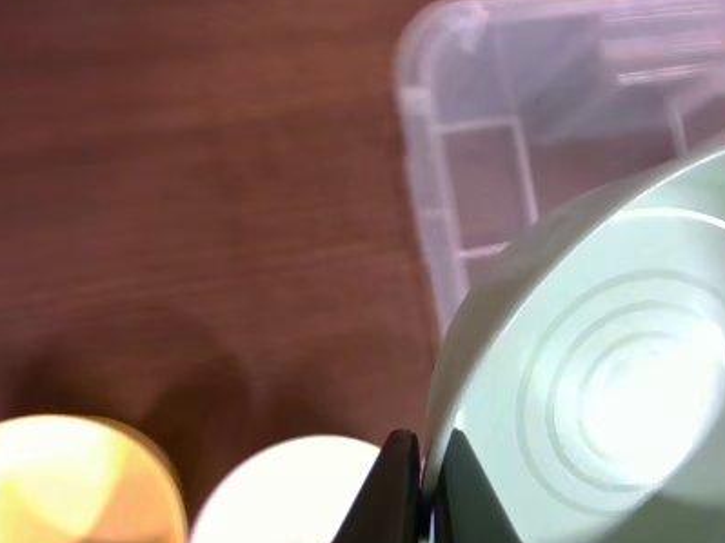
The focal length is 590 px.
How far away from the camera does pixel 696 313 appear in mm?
120

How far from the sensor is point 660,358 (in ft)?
0.399

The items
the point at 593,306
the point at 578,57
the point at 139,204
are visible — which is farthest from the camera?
the point at 139,204

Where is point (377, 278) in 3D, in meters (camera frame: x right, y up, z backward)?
(0.009, -0.004, -0.338)

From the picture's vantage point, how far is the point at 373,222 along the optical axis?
1.110 feet

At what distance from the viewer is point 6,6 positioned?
33.0 centimetres

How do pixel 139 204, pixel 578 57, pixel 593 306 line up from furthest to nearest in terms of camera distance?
pixel 139 204
pixel 578 57
pixel 593 306

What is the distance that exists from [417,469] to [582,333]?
5.6 cm

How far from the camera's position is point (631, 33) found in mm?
224

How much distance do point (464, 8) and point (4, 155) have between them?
257 mm

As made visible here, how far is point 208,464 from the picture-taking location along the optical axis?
332 millimetres

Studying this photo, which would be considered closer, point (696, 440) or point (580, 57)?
point (696, 440)

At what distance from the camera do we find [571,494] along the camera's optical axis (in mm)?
128

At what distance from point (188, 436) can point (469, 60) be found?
24.2 cm

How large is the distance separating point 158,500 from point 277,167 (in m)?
0.187

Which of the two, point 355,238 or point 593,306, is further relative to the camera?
point 355,238

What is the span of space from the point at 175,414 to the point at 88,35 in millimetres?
210

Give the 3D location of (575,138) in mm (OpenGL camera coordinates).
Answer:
(129, 80, -342)

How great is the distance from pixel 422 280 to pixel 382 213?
0.045 metres

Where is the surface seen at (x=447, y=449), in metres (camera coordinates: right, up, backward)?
(0.012, -0.025, -0.083)

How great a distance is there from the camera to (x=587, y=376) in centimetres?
12.1

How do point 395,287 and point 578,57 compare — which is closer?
point 578,57

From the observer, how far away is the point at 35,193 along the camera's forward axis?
0.329 metres
